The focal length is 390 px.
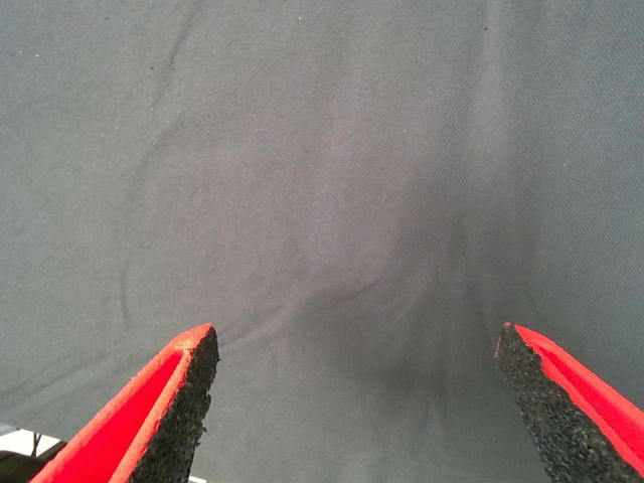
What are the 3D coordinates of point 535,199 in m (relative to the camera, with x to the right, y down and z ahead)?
(0.088, -0.020, 0.160)

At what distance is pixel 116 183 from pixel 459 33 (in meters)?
0.157

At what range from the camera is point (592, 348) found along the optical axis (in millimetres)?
171

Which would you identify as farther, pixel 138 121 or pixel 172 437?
pixel 138 121

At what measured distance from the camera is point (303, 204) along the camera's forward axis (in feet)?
0.552

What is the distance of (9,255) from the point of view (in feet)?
0.609

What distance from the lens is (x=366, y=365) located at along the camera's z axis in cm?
18.2

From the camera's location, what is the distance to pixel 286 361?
185 mm

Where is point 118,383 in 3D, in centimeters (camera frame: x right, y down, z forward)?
(-10.4, 6.8, 19.4)

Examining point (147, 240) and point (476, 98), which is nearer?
point (476, 98)

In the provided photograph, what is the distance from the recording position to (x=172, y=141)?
6.56 inches

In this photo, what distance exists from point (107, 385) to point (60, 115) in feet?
0.432

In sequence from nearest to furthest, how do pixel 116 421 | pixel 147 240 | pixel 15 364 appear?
pixel 116 421 → pixel 147 240 → pixel 15 364

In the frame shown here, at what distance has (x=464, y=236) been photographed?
6.51 inches

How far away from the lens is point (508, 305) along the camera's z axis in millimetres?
170

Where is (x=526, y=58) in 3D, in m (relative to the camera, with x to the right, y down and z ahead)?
(0.078, -0.074, 0.149)

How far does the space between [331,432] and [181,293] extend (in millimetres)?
100

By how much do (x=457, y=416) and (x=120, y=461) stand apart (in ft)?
0.530

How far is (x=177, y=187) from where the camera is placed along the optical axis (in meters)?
0.171

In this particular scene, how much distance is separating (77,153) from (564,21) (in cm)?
20.7

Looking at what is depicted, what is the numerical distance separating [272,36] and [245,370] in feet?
0.490

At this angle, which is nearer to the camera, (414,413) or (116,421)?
(116,421)

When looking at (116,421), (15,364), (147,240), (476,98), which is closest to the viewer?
(116,421)
